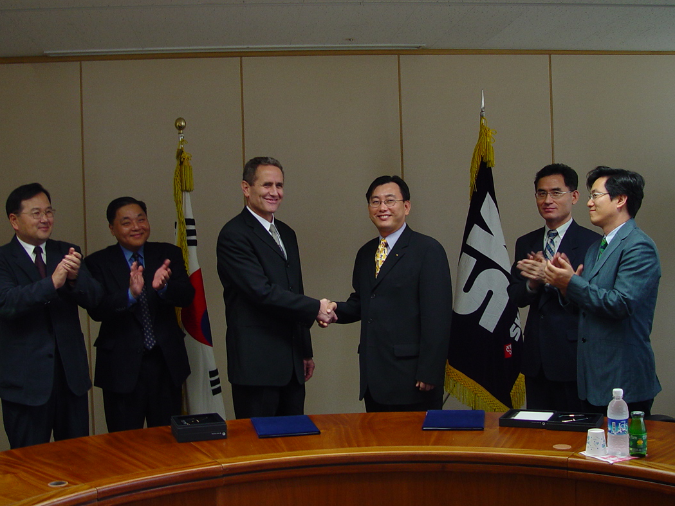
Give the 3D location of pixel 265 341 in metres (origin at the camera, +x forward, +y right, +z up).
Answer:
(2.82, -0.31, -0.38)

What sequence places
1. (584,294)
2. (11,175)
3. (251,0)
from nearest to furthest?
1. (584,294)
2. (251,0)
3. (11,175)

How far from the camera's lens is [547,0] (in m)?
3.70

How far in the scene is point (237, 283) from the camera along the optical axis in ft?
9.19

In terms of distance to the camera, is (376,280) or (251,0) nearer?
(376,280)

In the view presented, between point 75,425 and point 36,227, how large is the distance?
2.82ft

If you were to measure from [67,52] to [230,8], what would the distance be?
1309mm

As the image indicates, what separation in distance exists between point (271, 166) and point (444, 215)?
1.93 metres

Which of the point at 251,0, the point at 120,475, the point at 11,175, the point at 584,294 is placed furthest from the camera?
the point at 11,175

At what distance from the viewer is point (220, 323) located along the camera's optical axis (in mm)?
4412

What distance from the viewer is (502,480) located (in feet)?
6.12

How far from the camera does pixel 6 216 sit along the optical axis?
4.31m

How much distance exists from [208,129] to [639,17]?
2.77 metres

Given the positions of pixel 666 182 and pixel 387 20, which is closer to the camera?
pixel 387 20

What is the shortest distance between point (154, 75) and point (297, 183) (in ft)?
3.92

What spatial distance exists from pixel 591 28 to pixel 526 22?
47 centimetres

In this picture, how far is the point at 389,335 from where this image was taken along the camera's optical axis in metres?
2.79

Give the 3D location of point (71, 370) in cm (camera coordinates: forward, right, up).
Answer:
(274, -111, -49)

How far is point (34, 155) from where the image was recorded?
4.32 m

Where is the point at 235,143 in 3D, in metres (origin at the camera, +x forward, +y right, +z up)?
(4.42, -0.68, 0.74)

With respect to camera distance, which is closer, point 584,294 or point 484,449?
point 484,449

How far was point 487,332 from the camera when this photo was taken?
356 cm

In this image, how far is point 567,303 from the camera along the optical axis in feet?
9.17
